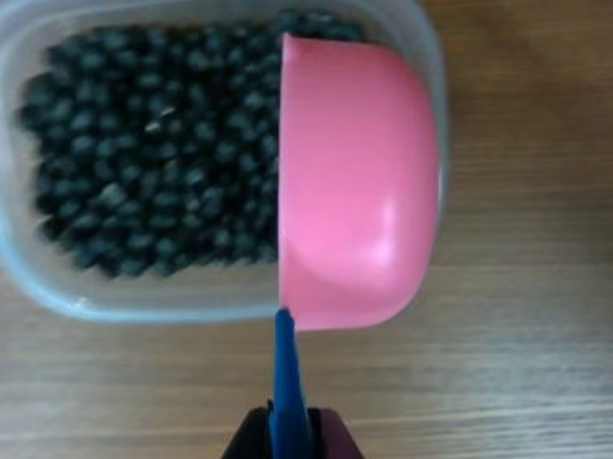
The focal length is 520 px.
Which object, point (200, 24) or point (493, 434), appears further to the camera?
point (493, 434)

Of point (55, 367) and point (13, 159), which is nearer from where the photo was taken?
point (13, 159)

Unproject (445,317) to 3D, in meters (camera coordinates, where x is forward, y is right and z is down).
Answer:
(0.272, 0.073, 0.046)

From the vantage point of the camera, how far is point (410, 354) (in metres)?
0.28

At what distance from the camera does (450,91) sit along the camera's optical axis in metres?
0.24

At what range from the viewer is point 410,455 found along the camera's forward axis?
0.29m

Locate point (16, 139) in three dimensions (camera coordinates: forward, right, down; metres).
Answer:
(0.184, -0.104, -0.032)

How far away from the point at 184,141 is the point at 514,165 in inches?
6.11

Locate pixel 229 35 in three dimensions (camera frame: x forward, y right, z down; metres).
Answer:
(0.197, -0.029, -0.073)

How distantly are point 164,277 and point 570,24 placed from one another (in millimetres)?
209

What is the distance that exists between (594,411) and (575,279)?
0.08 meters

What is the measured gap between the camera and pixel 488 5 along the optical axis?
0.763ft

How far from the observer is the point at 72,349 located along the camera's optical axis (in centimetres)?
27.2

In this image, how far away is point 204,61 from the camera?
0.647 feet

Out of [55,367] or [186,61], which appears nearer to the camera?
[186,61]

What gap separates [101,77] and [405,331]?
188 mm

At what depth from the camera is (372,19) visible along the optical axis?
17.8 centimetres

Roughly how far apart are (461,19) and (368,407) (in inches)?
7.93

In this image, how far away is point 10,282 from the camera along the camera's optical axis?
0.26 m

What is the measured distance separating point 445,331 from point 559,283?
0.06 meters

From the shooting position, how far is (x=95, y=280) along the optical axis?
193mm
